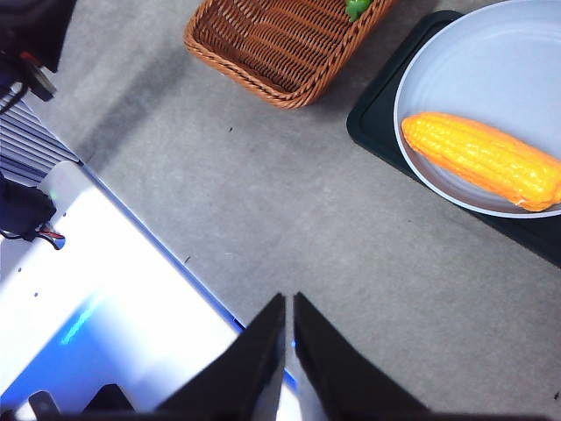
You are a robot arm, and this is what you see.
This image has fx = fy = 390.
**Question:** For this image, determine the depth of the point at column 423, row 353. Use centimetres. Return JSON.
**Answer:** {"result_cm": 32.5}

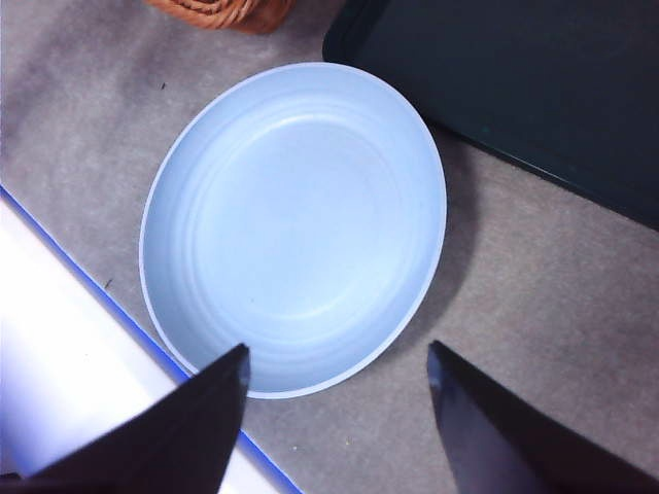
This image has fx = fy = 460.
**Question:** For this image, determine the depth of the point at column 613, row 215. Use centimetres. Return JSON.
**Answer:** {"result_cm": 22.4}

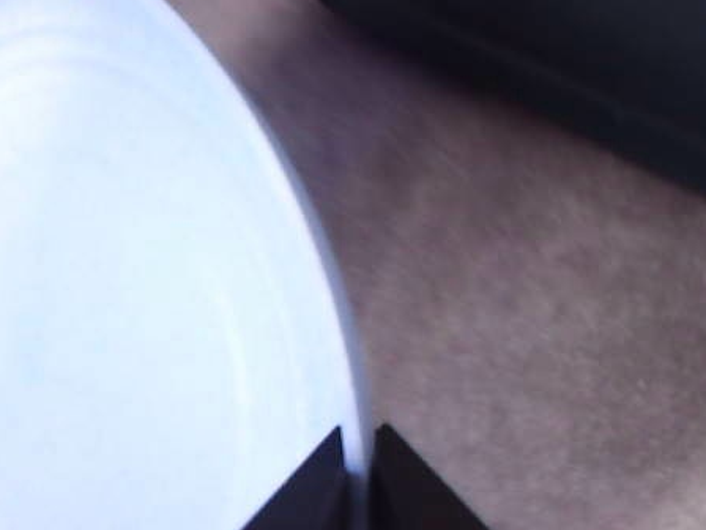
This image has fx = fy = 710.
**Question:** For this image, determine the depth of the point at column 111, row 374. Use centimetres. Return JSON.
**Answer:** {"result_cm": 16.6}

